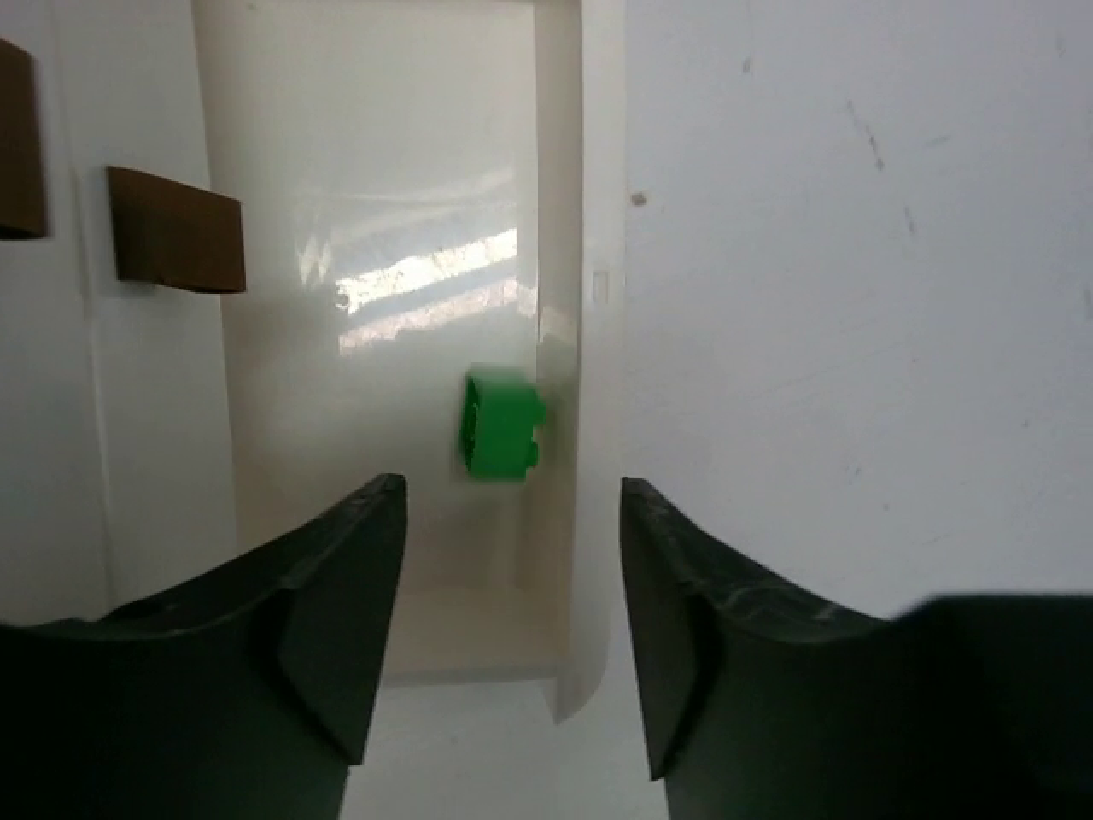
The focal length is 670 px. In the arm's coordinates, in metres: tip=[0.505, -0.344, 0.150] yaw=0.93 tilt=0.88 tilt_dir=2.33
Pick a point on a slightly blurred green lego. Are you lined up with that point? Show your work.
Slightly blurred green lego: at (499, 426)
Where the gripper would land if lowered vertically: (467, 457)
Gap right in the image: about 0.012 m
Gap up in the image: about 0.011 m
Image right, in the arm's axes = (cos(yaw), sin(yaw)) = (cos(0.93), sin(0.93)) = (0.598, 0.802)
Image up, in the arm's axes = (-sin(yaw), cos(yaw)) = (-0.802, 0.598)
Move = gap right * image right + gap up * image up = 0.012 * (0.598, 0.802) + 0.011 * (-0.802, 0.598) = (-0.002, 0.016) m
Target = tip + move = (0.505, -0.344) + (-0.002, 0.016) = (0.503, -0.328) m
Length of the move = sqrt((-0.002)^2 + 0.016^2) = 0.016 m
Lined up (within 0.02 m)? 0.016 < 0.02, so yes
